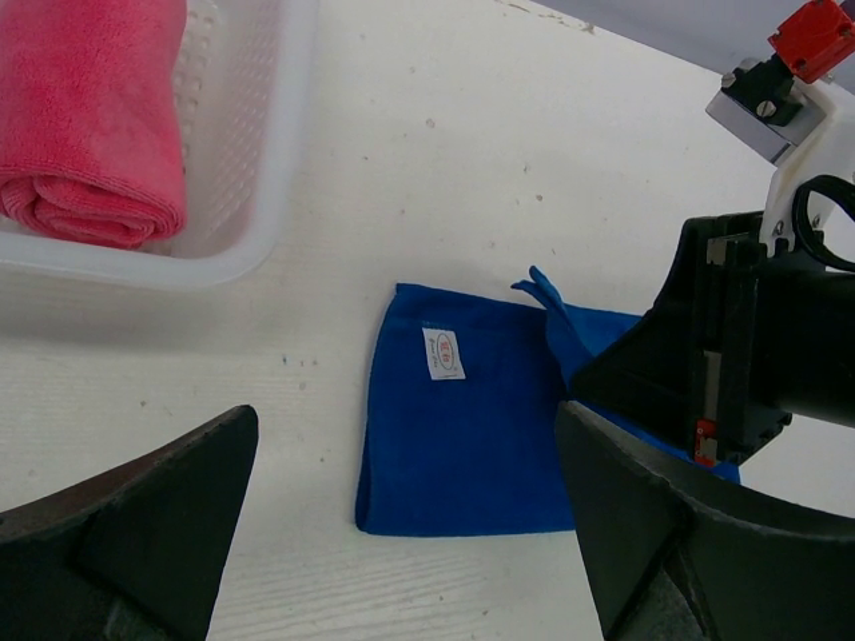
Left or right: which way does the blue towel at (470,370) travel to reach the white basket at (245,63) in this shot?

Left

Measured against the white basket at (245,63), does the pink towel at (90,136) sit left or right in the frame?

Left

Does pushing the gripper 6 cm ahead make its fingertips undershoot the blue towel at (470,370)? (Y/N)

Y

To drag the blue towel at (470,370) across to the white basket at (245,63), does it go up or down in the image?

Up

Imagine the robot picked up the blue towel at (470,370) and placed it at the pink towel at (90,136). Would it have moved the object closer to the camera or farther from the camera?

Closer

